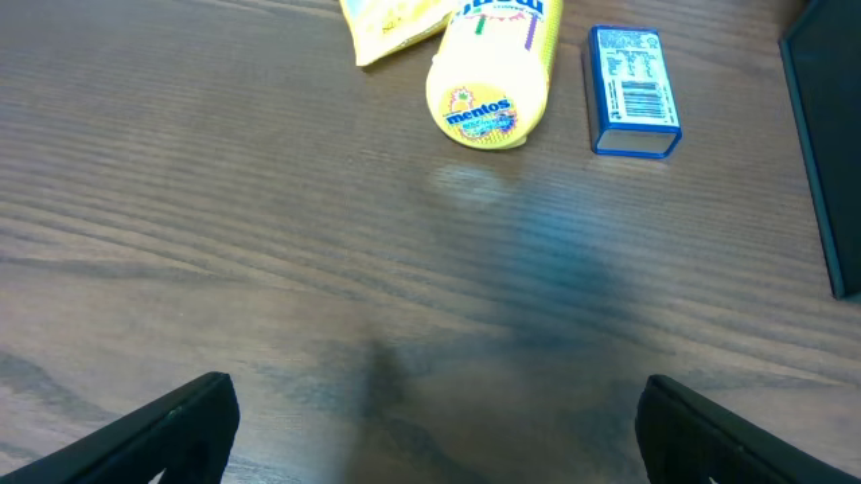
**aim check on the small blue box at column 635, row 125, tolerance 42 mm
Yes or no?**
no

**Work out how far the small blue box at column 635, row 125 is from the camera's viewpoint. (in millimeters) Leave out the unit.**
210

